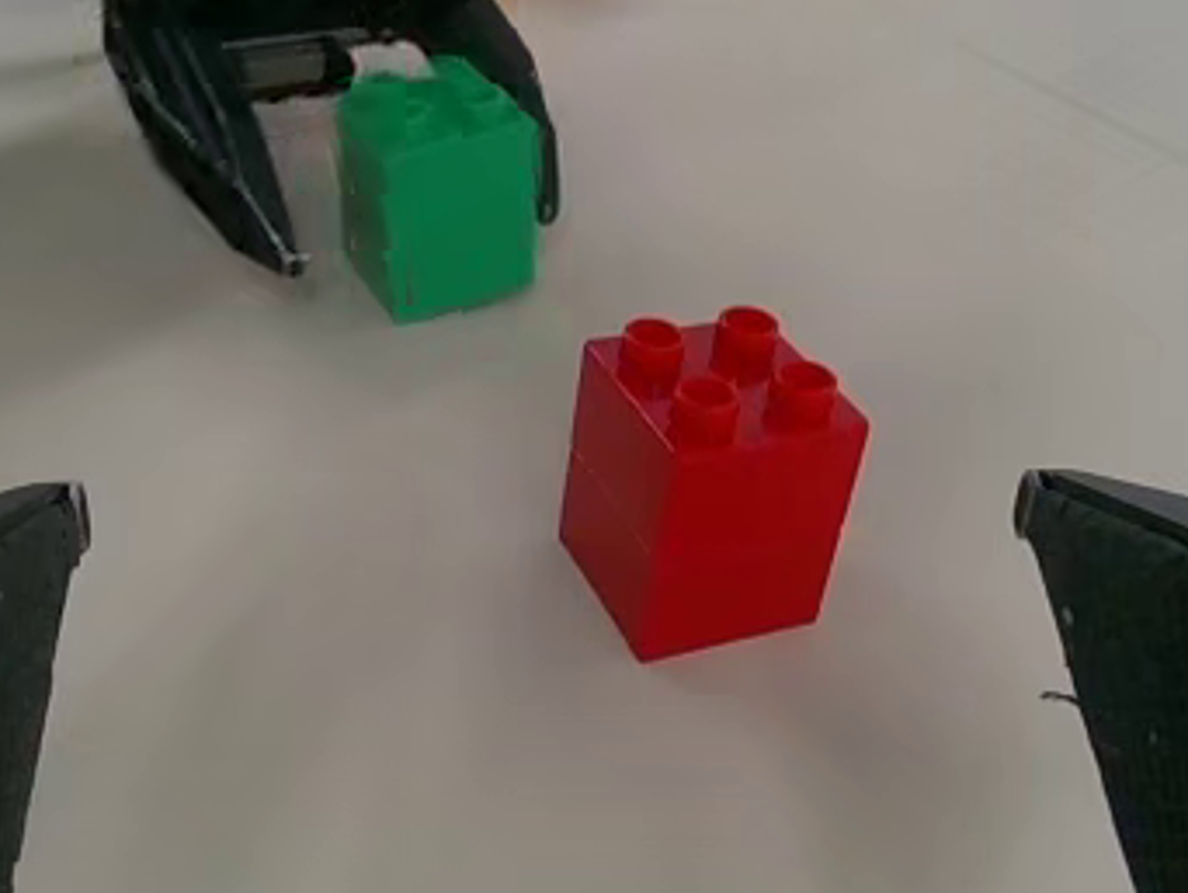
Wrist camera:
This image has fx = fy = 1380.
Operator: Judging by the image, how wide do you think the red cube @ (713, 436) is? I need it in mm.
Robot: Approximately 41 mm.
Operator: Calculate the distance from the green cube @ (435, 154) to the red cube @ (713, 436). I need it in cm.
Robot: Approximately 10.0 cm.
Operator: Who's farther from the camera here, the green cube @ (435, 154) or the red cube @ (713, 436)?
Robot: The green cube.
